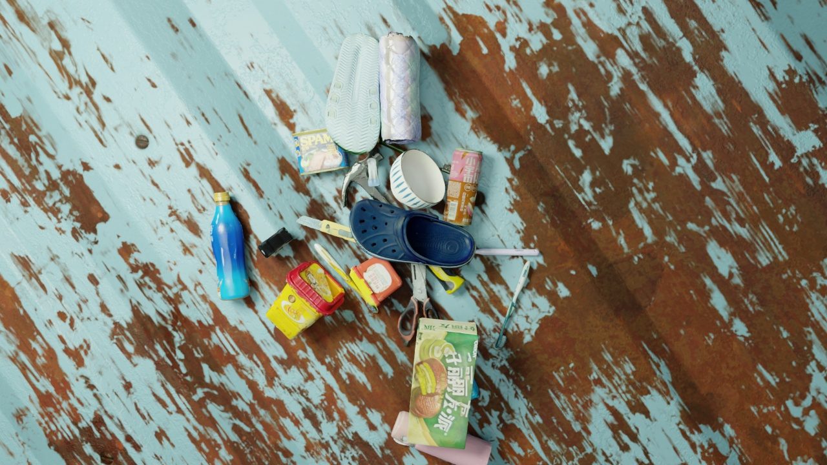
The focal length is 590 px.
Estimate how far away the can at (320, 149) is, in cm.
117.5
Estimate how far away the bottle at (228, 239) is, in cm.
120.9
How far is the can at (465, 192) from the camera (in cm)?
115.4
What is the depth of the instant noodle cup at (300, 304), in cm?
118.8
